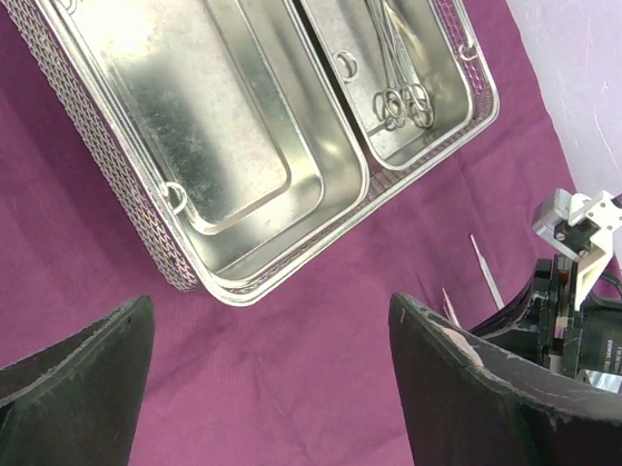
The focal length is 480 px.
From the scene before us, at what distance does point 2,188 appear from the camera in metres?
0.254

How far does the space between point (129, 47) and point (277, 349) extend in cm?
23.0

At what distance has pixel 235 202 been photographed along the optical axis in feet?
1.110

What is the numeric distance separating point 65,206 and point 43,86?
0.072 metres

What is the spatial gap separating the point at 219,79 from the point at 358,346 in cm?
23.6

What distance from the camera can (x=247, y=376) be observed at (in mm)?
332

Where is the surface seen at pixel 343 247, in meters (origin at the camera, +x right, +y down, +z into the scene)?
(0.026, 0.012, 0.403)

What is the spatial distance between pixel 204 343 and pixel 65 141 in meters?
0.154

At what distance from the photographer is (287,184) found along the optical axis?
1.212 feet

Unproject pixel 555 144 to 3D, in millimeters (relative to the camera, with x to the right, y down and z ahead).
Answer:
(320, -117, 658)

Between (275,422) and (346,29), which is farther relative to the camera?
(346,29)

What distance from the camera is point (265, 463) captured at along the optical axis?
0.331 m

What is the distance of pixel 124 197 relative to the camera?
0.904ft

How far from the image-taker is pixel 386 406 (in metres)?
0.410

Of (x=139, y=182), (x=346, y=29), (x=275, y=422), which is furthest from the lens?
(x=346, y=29)

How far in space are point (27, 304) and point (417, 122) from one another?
371mm

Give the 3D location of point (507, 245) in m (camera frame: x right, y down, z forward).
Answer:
(0.220, 0.014, 0.558)

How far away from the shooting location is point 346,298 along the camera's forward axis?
398 millimetres

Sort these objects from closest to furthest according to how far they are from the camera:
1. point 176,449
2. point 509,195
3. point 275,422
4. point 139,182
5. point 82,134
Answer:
point 139,182
point 82,134
point 176,449
point 275,422
point 509,195

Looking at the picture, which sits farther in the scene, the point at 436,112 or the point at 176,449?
the point at 436,112

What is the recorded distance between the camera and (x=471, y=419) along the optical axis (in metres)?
0.089

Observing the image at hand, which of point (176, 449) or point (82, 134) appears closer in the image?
point (82, 134)

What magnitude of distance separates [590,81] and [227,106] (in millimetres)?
527
